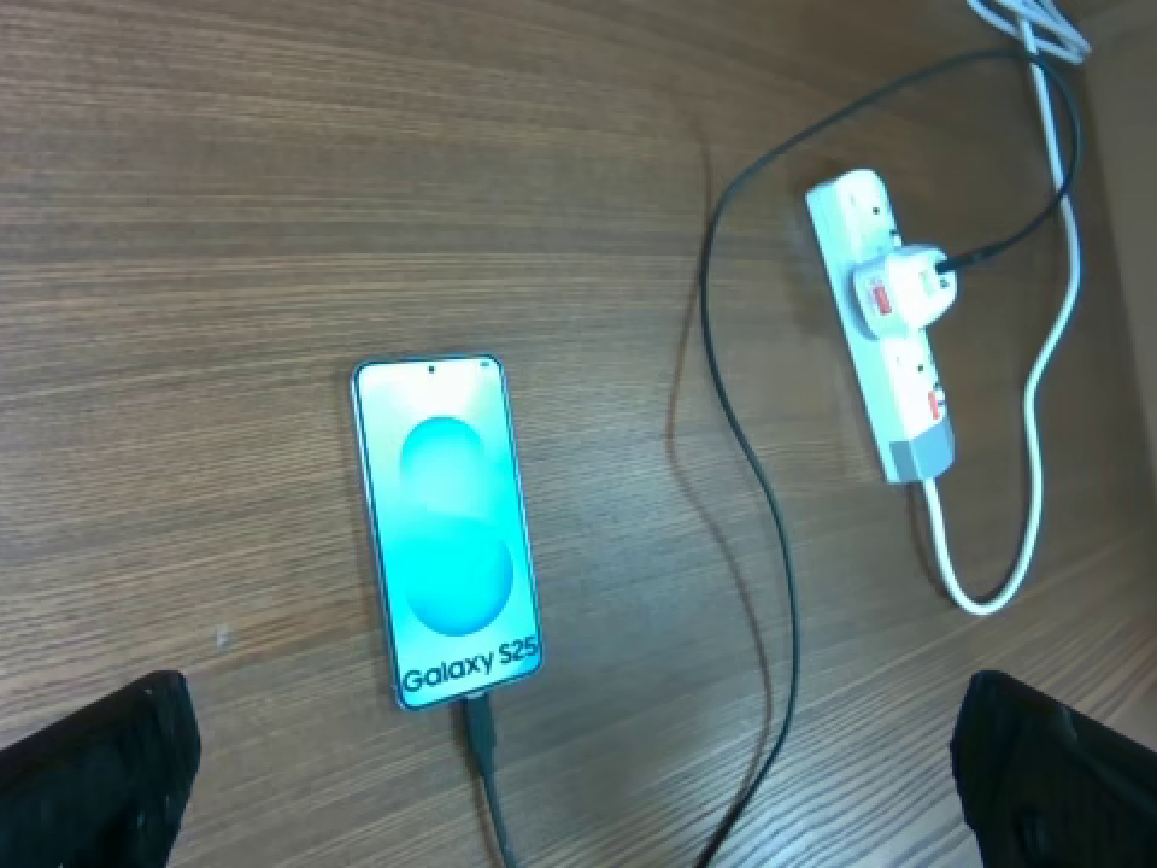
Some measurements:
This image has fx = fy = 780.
Question: What is the real-world size of the phone at its longest?
1. 42 millimetres 2. 77 millimetres 3. 144 millimetres 4. 23 millimetres
Answer: 3

Question: open gripper how much for the phone?
1. 108 millimetres 2. 68 millimetres
Answer: 2

Question: From the camera, how far is the phone?
1. 336 millimetres 2. 506 millimetres
Answer: 1

